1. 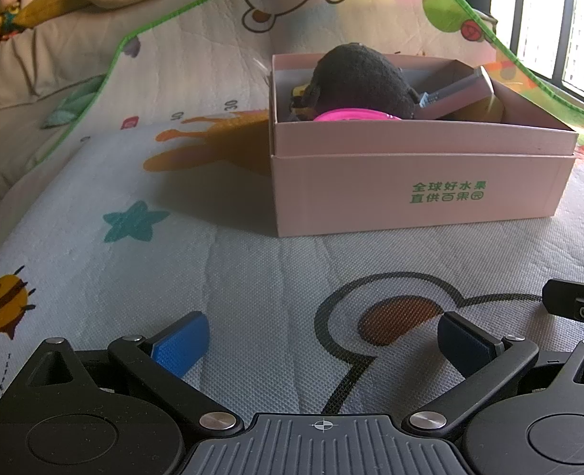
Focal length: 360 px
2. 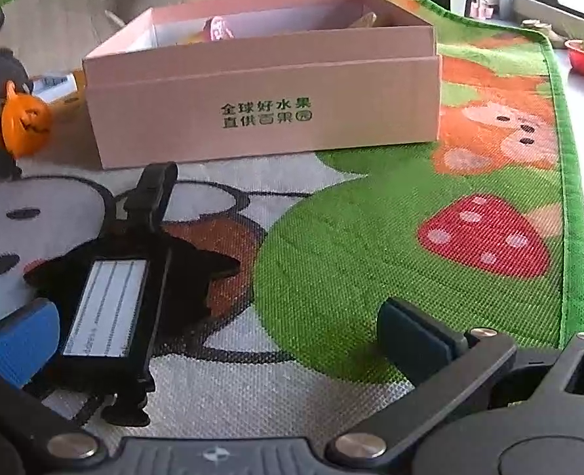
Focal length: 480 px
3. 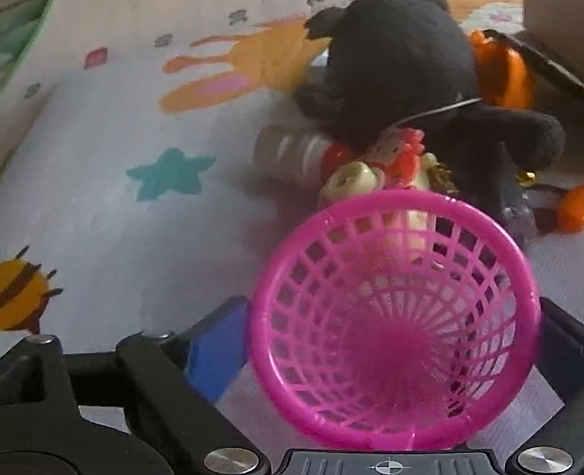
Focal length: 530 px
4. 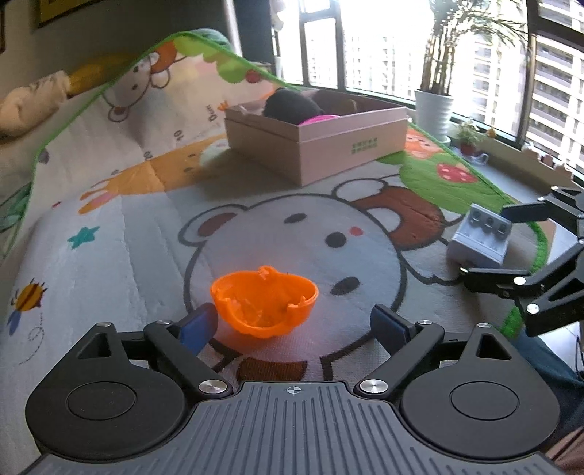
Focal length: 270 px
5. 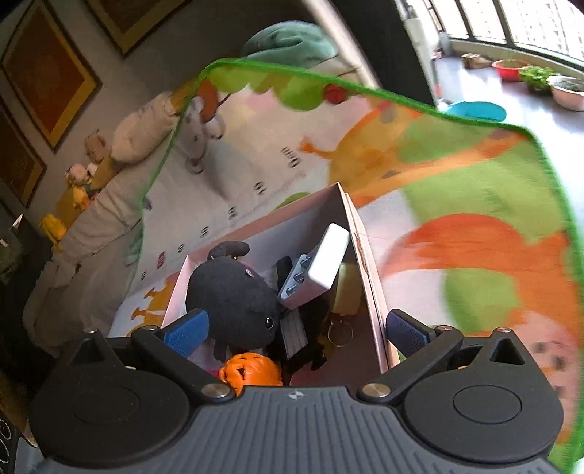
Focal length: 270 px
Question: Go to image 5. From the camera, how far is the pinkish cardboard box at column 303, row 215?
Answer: 0.244 metres

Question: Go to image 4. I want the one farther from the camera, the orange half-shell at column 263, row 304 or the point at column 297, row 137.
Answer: the point at column 297, row 137

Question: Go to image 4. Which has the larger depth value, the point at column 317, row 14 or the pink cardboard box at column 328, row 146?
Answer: the point at column 317, row 14

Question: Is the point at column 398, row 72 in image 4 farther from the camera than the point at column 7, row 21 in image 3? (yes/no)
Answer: yes

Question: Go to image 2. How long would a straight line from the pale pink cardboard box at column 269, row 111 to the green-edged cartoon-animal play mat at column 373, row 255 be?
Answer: 0.108 metres

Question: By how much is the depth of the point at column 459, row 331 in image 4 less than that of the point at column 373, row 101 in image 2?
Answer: 0.115 metres

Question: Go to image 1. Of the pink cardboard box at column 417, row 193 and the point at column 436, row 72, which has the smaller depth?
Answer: the pink cardboard box at column 417, row 193

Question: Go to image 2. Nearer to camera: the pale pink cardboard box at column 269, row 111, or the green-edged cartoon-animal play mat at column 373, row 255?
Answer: the green-edged cartoon-animal play mat

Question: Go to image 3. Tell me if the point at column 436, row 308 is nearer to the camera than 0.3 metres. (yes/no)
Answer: yes

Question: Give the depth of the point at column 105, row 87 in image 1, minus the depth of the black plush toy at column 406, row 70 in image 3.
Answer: 0.439 metres

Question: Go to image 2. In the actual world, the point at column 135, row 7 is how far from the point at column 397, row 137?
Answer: 0.621 metres

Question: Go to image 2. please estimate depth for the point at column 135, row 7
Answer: 0.708 metres

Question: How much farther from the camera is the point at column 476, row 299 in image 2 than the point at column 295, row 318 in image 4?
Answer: 0.038 metres

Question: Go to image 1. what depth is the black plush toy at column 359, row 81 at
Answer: 0.235 metres

